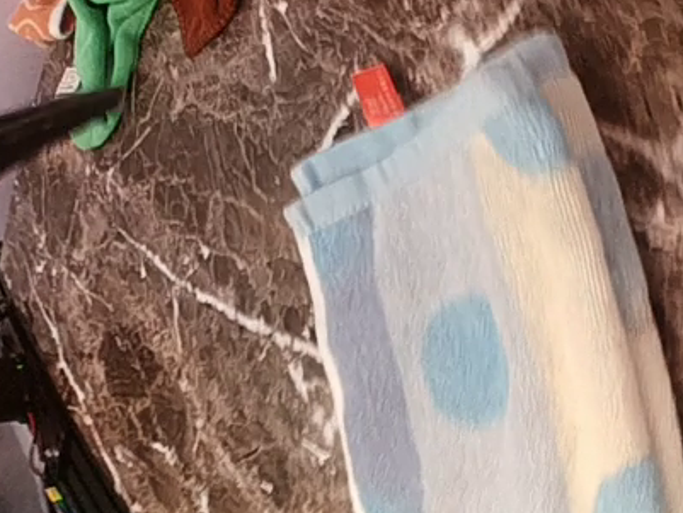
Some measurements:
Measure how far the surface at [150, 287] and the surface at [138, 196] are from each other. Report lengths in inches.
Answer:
2.5 inches.
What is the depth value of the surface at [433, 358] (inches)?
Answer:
8.1 inches.
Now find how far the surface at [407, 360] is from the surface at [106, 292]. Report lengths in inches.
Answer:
10.8 inches.
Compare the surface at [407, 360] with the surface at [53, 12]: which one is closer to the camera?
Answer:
The surface at [407, 360].
